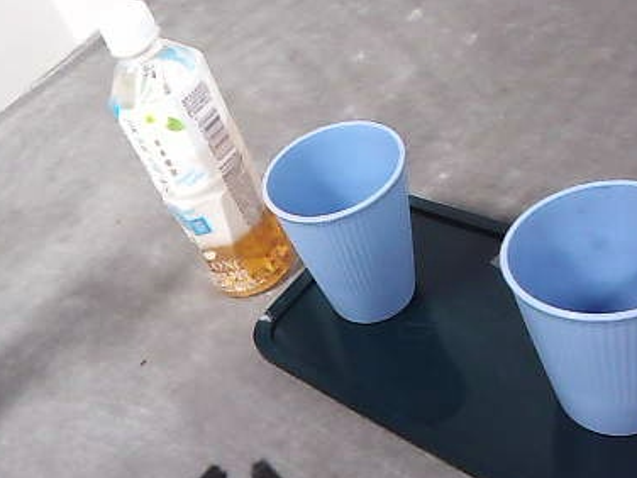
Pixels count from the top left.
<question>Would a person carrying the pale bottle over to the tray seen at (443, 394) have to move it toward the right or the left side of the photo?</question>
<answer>right</answer>
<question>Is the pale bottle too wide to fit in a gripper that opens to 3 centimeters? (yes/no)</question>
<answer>yes</answer>
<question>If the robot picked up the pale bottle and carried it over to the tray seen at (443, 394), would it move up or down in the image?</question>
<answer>down</answer>
